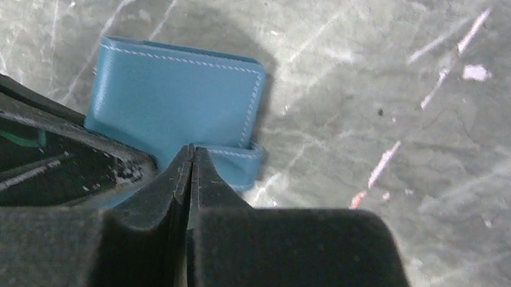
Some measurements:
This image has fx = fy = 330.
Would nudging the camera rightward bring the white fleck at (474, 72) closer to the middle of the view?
yes

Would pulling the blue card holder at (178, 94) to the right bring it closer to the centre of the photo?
yes

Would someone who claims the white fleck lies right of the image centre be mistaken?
no

